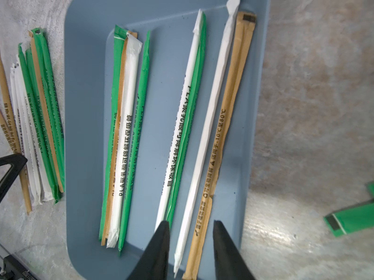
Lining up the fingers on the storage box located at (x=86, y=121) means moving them 4.9 inches left and 1.0 inches up.
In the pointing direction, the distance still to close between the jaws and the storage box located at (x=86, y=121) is 4.2 inches.
